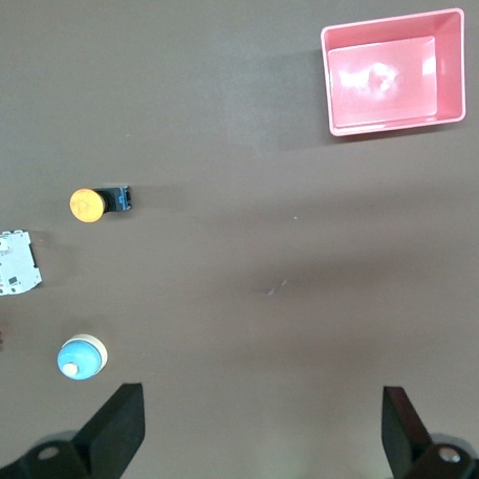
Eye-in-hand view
Q1. Taking the yellow button @ x=87, y=204 as reference, does the pink box @ x=392, y=69 lie to the right or left of it in the picture?
A1. right

Q2. Is the gripper opening of 2 centimetres too narrow to fit around the yellow button @ x=87, y=204? Reply YES or NO.
A2. YES

Q3. To reach the yellow button @ x=87, y=204, which vertical direction in the picture must the pink box @ x=392, y=69 travel?
A3. down

